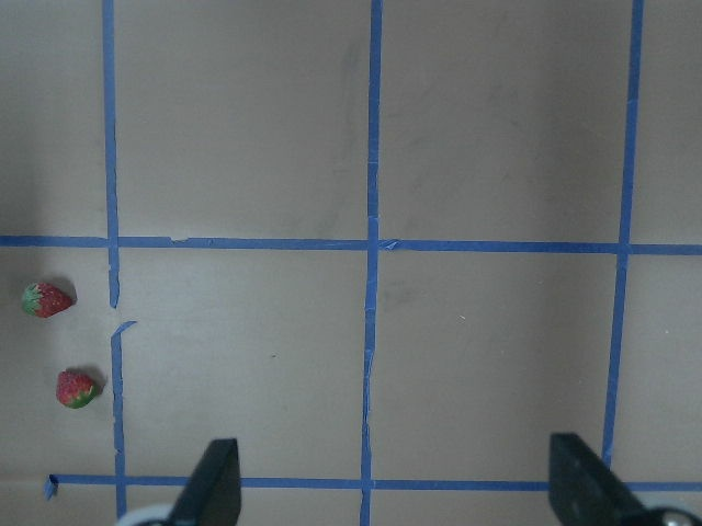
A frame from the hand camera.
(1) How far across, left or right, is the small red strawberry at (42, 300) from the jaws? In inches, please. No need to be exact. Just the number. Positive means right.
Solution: -12
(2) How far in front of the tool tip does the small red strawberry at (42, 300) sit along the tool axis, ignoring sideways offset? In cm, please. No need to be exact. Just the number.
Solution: 29
